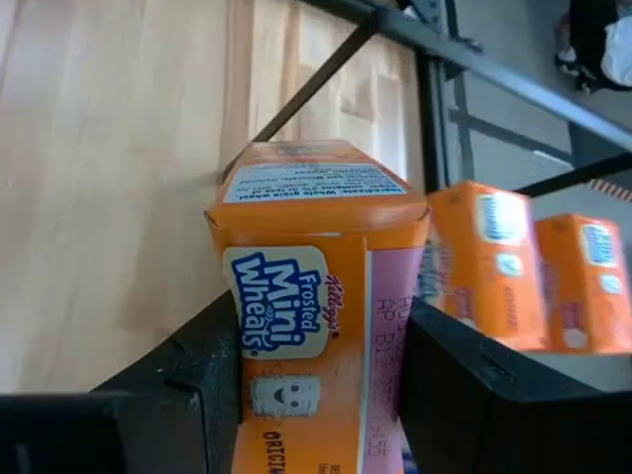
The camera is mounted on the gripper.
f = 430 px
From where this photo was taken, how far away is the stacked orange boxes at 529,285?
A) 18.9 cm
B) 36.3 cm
A) 18.9 cm

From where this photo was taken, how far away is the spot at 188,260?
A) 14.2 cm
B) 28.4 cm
B) 28.4 cm

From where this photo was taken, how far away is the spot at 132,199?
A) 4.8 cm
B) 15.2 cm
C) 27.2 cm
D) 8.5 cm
C) 27.2 cm

